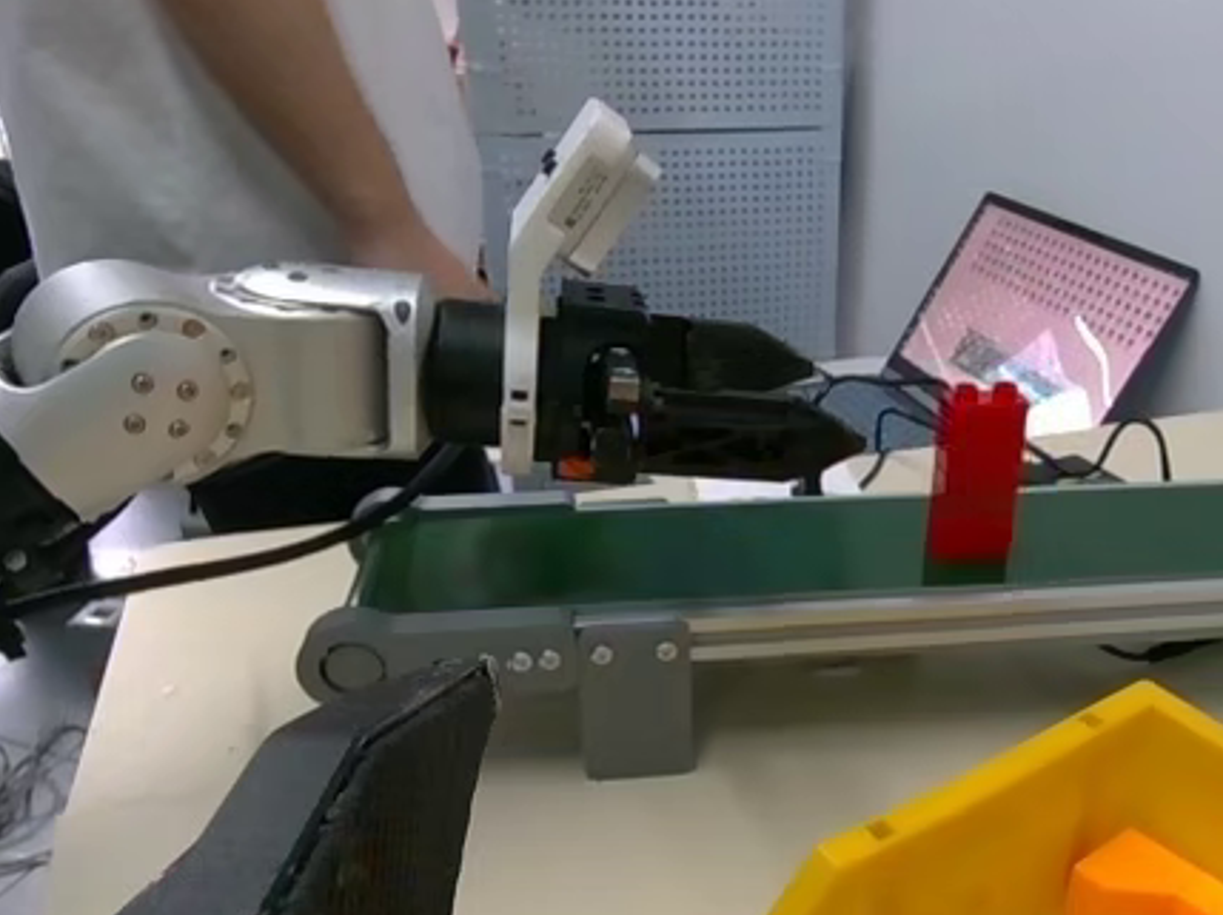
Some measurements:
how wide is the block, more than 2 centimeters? yes
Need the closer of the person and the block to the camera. block
